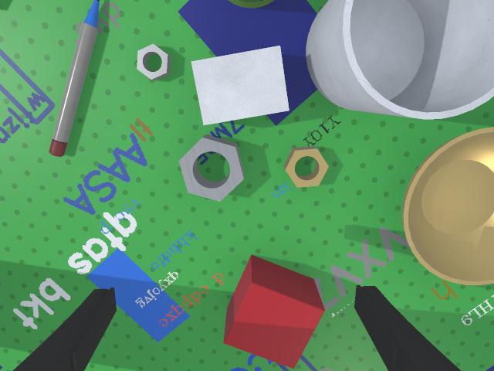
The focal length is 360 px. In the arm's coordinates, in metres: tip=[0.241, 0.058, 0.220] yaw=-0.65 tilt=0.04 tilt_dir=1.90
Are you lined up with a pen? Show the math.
Pen: at (75, 81)
Spot straight below the gripper: (242, 203)
Offset right in the image: about -0.109 m
Offset up in the image: about 0.085 m
Image right, in the arm's axes = (cos(yaw), sin(yaw)) = (cos(-0.65), sin(-0.65)) = (0.796, -0.605)
Image up, in the arm's axes = (-sin(yaw), cos(yaw)) = (0.605, 0.796)
Move = offset right * image right + offset up * image up = -0.109 * (0.796, -0.605) + 0.085 * (0.605, 0.796) = (-0.035, 0.134) m
New position = tip + move = (0.241, 0.058) + (-0.035, 0.134) = (0.206, 0.192) m
Length of the move = sqrt((-0.035)^2 + 0.134^2) = 0.138 m
Lined up (within 0.02 m)? 0.138 >= 0.02, so no
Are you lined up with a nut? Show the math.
Nut: at (207, 185)
Spot straight below the gripper: (242, 203)
Offset right in the image: about -0.023 m
Offset up in the image: about 0.017 m
Image right, in the arm's axes = (cos(yaw), sin(yaw)) = (cos(-0.65), sin(-0.65)) = (0.796, -0.605)
Image up, in the arm's axes = (-sin(yaw), cos(yaw)) = (0.605, 0.796)
Move = offset right * image right + offset up * image up = -0.023 * (0.796, -0.605) + 0.017 * (0.605, 0.796) = (-0.008, 0.027) m
New position = tip + move = (0.241, 0.058) + (-0.008, 0.027) = (0.233, 0.085) m
Length of the move = sqrt((-0.008)^2 + 0.027^2) = 0.028 m
Lined up (within 0.02 m)? 0.028 >= 0.02, so no
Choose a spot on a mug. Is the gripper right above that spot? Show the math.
Mug: at (404, 56)
Spot straight below the gripper: (242, 203)
Offset right in the image: about 0.106 m
Offset up in the image: about 0.102 m
Image right, in the arm's axes = (cos(yaw), sin(yaw)) = (cos(-0.65), sin(-0.65)) = (0.796, -0.605)
Image up, in the arm's axes = (-sin(yaw), cos(yaw)) = (0.605, 0.796)
Move = offset right * image right + offset up * image up = 0.106 * (0.796, -0.605) + 0.102 * (0.605, 0.796) = (0.146, 0.017) m
New position = tip + move = (0.241, 0.058) + (0.146, 0.017) = (0.387, 0.075) m
Length of the move = sqrt(0.146^2 + 0.017^2) = 0.147 m
Lined up (within 0.02 m)? 0.147 >= 0.02, so no
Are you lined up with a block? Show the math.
Block: at (272, 312)
Spot straight below the gripper: (242, 203)
Offset right in the image: about 0.021 m
Offset up in the image: about -0.062 m
Image right, in the arm's axes = (cos(yaw), sin(yaw)) = (cos(-0.65), sin(-0.65)) = (0.796, -0.605)
Image up, in the arm's axes = (-sin(yaw), cos(yaw)) = (0.605, 0.796)
Move = offset right * image right + offset up * image up = 0.021 * (0.796, -0.605) + (-0.062) * (0.605, 0.796) = (-0.021, -0.062) m
New position = tip + move = (0.241, 0.058) + (-0.021, -0.062) = (0.220, -0.004) m
Length of the move = sqrt((-0.021)^2 + (-0.062)^2) = 0.065 m
Lined up (within 0.02 m)? 0.065 >= 0.02, so no
